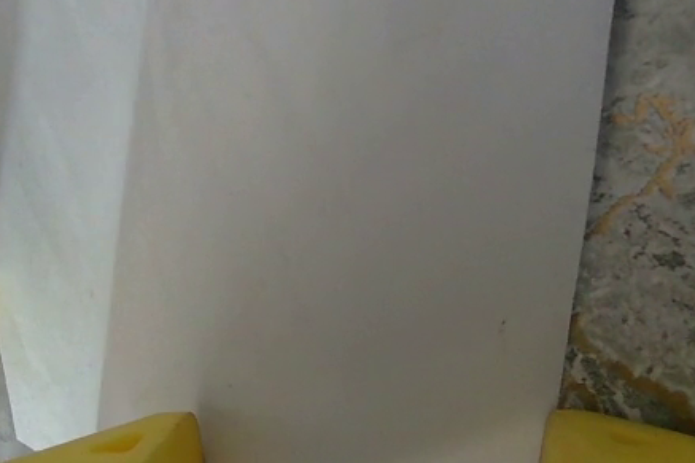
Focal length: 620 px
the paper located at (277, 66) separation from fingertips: 6.4 centimeters.
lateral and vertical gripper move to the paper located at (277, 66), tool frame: 1.7 centimeters to the left and 4.7 centimeters up.
